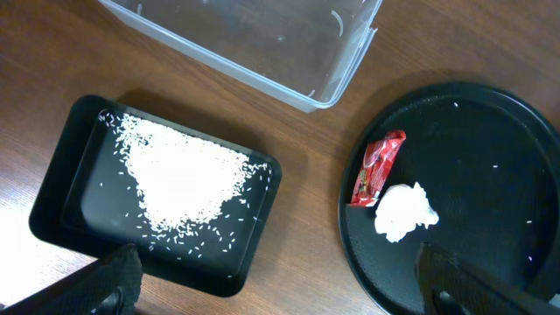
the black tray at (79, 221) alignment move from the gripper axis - left 26.7 centimetres, down 16.7 centimetres
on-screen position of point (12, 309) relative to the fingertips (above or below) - below
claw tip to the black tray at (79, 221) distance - 38.7 centimetres
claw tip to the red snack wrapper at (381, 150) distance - 30.7 centimetres
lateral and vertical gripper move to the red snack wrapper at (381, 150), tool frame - right 13.1 centimetres, down 8.1 centimetres
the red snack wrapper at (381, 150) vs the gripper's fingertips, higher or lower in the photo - higher
